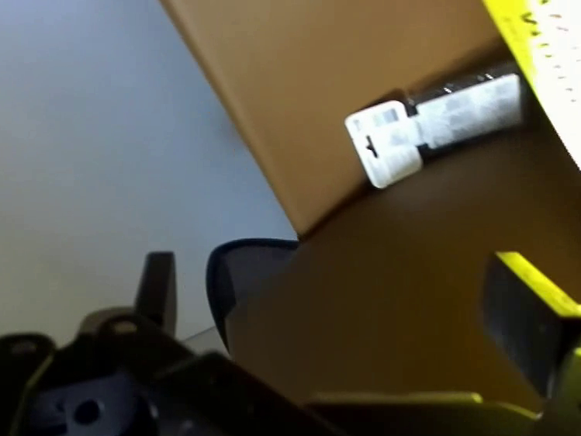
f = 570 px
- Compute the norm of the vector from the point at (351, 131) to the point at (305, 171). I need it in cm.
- Just about 6.4cm.
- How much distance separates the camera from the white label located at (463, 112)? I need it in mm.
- Depth: 595mm.
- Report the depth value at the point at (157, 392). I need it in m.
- I'd estimate 0.092m.
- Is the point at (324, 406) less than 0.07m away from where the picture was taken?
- no
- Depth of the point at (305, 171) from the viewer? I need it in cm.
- Looks like 62.1cm.
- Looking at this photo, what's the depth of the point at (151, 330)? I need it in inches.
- Maybe 4.4in.
